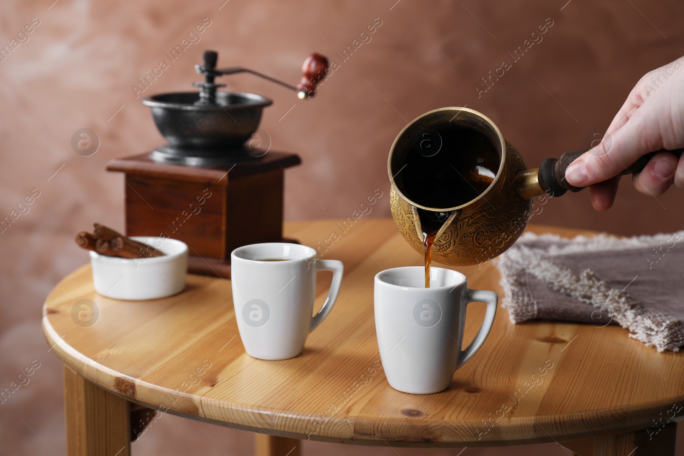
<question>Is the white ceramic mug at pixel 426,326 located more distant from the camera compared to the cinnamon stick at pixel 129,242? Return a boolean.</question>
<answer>False</answer>
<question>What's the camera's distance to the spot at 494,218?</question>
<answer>62.3 cm.</answer>
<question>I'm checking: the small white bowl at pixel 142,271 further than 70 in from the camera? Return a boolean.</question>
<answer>False</answer>
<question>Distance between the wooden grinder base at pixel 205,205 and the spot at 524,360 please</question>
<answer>29.6 cm.</answer>
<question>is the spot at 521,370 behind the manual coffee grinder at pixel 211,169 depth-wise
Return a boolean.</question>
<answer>False</answer>
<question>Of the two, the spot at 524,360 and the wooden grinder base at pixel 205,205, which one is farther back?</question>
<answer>The wooden grinder base at pixel 205,205.</answer>
